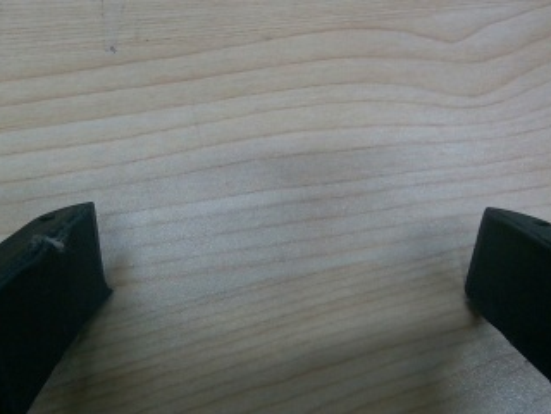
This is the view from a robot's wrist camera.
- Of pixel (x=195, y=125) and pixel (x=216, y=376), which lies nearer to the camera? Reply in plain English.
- Out of pixel (x=195, y=125) and pixel (x=216, y=376), closest to the camera is pixel (x=216, y=376).
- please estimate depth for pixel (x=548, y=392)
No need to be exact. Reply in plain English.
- From where the picture was taken, pixel (x=548, y=392) is about 0.09 m away.
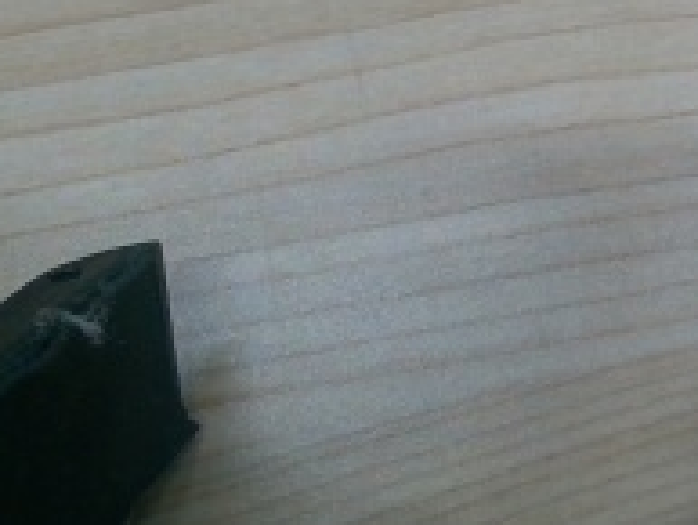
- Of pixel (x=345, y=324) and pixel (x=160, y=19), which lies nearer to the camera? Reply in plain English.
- Out of pixel (x=345, y=324) and pixel (x=160, y=19), closest to the camera is pixel (x=345, y=324).
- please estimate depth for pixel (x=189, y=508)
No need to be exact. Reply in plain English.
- From where the picture was taken, pixel (x=189, y=508) is about 0.10 m away.
